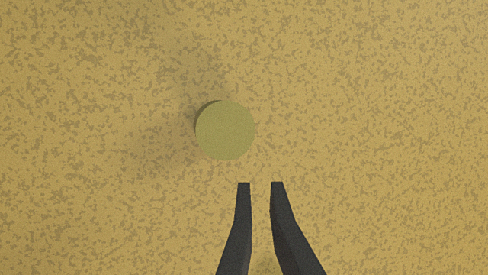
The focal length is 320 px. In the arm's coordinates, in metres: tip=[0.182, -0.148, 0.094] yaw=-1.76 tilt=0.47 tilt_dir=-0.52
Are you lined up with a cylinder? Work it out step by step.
Cylinder: at (224, 129)
Going straight down, the gripper lands at: (229, 158)
Error right in the picture ≈ -0.009 m
Error up in the picture ≈ 0.027 m
Picture right, in the arm's axes = (cos(yaw), sin(yaw)) = (cos(-1.76), sin(-1.76)) = (-0.188, -0.982)
Picture up, in the arm's axes = (-sin(yaw), cos(yaw)) = (0.982, -0.188)
Move = error right × picture right + error up × picture up = -0.009 × (-0.188, -0.982) + 0.027 × (0.982, -0.188) = (0.028, 0.004) m
Goal = tip + move = (0.182, -0.148) + (0.028, 0.004) = (0.210, -0.144) m
Distance to move = √(0.028² + 0.004²) = 0.028 m
Lined up (within 0.02 m)? 0.028 ≥ 0.02, so no
